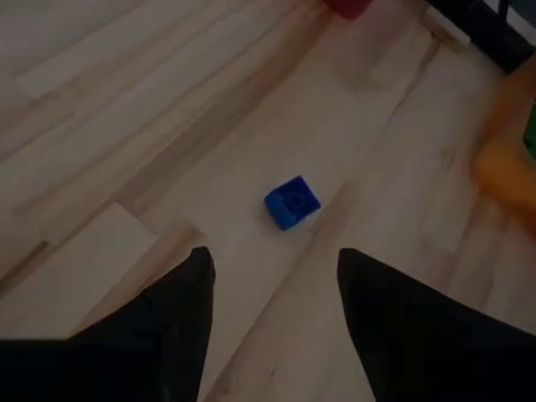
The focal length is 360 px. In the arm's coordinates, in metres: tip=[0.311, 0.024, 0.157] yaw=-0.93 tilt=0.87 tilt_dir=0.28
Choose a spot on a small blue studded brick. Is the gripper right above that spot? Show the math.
Small blue studded brick: at (290, 204)
Going straight down, the gripper lands at: (170, 329)
Error right in the picture ≈ 0.082 m
Error up in the picture ≈ 0.095 m
Picture right, in the arm's axes = (cos(yaw), sin(yaw)) = (cos(-0.93), sin(-0.93)) = (0.598, -0.802)
Picture up, in the arm's axes = (-sin(yaw), cos(yaw)) = (0.802, 0.598)
Move = error right × picture right + error up × picture up = 0.082 × (0.598, -0.802) + 0.095 × (0.802, 0.598) = (0.125, -0.009) m
Target = tip + move = (0.311, 0.024) + (0.125, -0.009) = (0.436, 0.015) m
Length of the move = √(0.125² + (-0.009)²) = 0.125 m
Lined up (within 0.02 m)? 0.125 ≥ 0.02, so no
